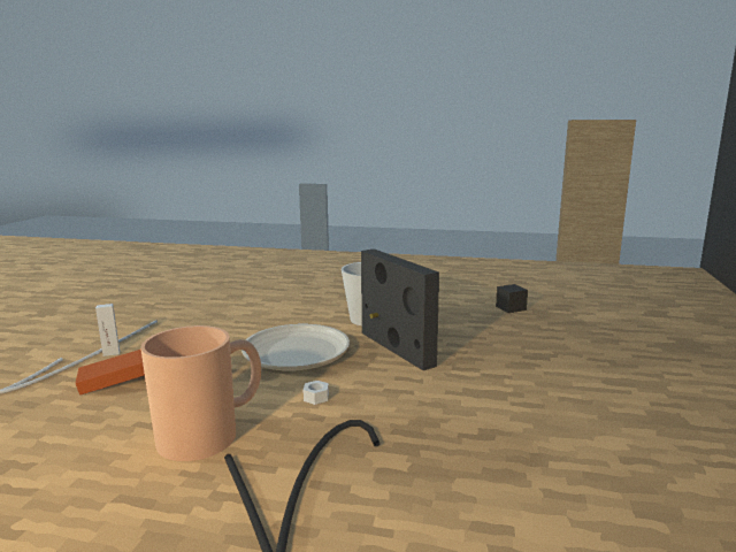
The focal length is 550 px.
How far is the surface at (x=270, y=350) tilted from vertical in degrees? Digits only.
90
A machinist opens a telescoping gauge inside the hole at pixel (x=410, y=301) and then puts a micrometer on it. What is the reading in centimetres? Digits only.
3.5
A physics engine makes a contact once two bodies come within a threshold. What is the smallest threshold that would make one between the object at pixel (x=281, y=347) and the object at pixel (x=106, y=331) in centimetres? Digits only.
16.1
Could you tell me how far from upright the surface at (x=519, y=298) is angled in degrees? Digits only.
0
